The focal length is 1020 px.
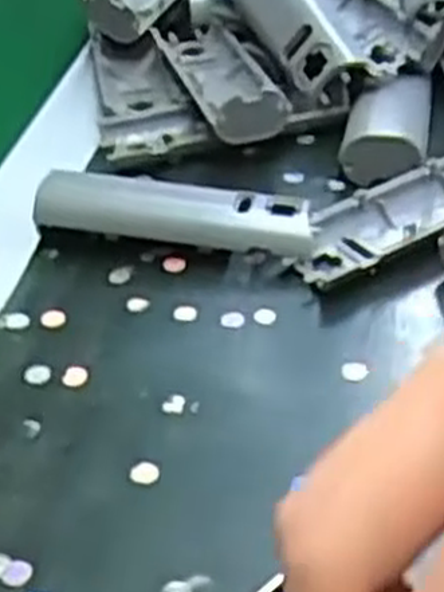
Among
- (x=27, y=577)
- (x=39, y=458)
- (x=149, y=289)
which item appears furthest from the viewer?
(x=149, y=289)

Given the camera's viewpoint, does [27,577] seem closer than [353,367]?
Yes

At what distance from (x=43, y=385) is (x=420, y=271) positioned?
14.3 centimetres

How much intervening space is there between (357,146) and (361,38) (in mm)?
73

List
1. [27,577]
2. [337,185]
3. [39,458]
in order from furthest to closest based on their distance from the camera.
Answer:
[337,185] > [39,458] > [27,577]

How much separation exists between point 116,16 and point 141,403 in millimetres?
246

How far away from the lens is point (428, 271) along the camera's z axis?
377 mm

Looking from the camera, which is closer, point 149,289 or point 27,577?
point 27,577

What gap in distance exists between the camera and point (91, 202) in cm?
38.4

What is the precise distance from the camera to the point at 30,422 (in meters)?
0.316

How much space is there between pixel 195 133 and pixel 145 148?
0.076ft

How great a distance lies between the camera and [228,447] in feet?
1.017

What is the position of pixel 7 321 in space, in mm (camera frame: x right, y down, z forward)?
(-76, 9, 360)

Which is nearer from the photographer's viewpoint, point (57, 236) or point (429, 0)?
point (57, 236)

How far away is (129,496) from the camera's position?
0.961 ft

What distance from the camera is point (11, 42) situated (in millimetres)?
809

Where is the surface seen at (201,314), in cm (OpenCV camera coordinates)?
(-0.7, 0.7, 35.8)

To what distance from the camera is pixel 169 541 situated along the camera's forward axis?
27.8 cm

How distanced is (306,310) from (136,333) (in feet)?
0.204

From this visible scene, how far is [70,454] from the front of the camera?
0.307m

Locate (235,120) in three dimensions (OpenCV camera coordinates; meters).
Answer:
(0.005, -0.071, 0.423)

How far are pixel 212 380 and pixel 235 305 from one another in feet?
0.132

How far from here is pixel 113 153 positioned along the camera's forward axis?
0.438m
